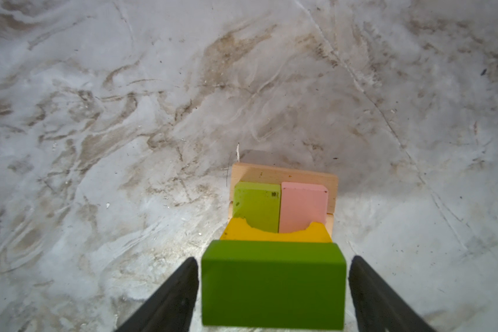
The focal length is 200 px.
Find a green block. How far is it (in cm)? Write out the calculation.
Location: (273, 285)
Endpoints: (201, 282), (345, 286)
Span in the image = √((345 − 201)² + (286 − 282)²) = 144 px
Actual span ≈ 5.8 cm
Depth = focal length × actual span ÷ span in the image = 200 × 5.8 ÷ 144 = 8.1 cm
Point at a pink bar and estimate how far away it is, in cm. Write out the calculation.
Location: (303, 197)
Endpoints: (280, 207), (326, 210)
Span in the image = √((326 − 280)² + (210 − 207)²) = 46 px
Actual span ≈ 2.8 cm
Depth = focal length × actual span ÷ span in the image = 200 × 2.8 ÷ 46 = 12.2 cm
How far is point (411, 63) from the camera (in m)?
0.143
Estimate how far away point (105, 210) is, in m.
0.157
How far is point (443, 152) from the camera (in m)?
0.147
